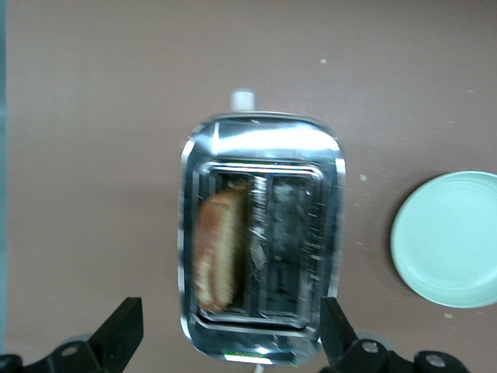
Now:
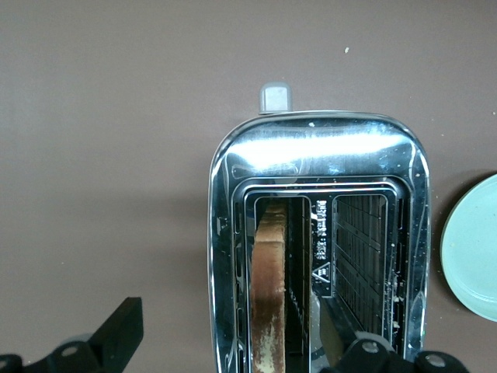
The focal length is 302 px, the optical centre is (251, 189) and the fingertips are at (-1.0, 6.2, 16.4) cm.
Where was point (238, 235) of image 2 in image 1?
[200, 199]
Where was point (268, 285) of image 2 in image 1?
[207, 228]
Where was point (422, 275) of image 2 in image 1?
[334, 240]
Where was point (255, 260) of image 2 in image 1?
[202, 212]
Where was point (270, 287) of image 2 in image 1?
[208, 229]
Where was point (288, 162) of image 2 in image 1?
[237, 148]
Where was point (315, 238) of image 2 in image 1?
[254, 205]
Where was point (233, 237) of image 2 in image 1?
[196, 199]
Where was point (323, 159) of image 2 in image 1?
[262, 147]
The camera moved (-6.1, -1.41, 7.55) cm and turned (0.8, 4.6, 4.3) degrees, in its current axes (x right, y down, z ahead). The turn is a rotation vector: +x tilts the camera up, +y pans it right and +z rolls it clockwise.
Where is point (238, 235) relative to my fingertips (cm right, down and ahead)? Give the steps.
Match in image 1: (200, 199)
Lens distortion: small
Without the rotation = (200, 199) rotated by (-0.8, -4.6, -4.3) degrees = (176, 208)
Shift in x = 176 - 238 = -62 px
Pixels from centre = 176 - 251 = -75 px
Depth = (focal length * move right - pixels from centre * move ahead) / shift = (302 * (-6.1) - (-75) * 7.55) / (-62) = (-1842.2 - (-566.25)) / (-62) = -1275.95 / (-62) = 20.6 cm
Right of the camera = (x - centre x) * depth / focal length = (238 - 251) * 20.6 / 302 = -0.9 cm
Down from the camera = (y - centre y) * depth / focal length = (235 - 189) * 20.6 / 302 = 3.1 cm
From the fingertips = (right, down, depth) - fingertips = (-0.9, 3.1, 20.6) - (-1.0, 6.2, 16.4) = (0.1, -3.1, 4.2) cm
Between the fingers? no
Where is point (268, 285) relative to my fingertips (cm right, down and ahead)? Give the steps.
Match in image 1: (207, 228)
Lens distortion: small
Without the rotation = (207, 228) rotated by (-0.8, -4.6, -4.3) degrees = (185, 237)
Shift in x = 185 - 268 = -83 px
Pixels from centre = 185 - 251 = -66 px
Depth = (focal length * move right - pixels from centre * move ahead) / shift = (302 * (-6.1) - (-66) * 7.55) / (-83) = (-1842.2 - (-498.3)) / (-83) = -1343.9 / (-83) = 16.2 cm
Right of the camera = (x - centre x) * depth / focal length = (268 - 251) * 16.2 / 302 = 0.9 cm
Down from the camera = (y - centre y) * depth / focal length = (285 - 189) * 16.2 / 302 = 5.1 cm
From the fingertips = (right, down, depth) - fingertips = (0.9, 5.1, 16.2) - (-1.0, 6.2, 16.4) = (1.9, -1.1, -0.2) cm
Between the fingers? maybe
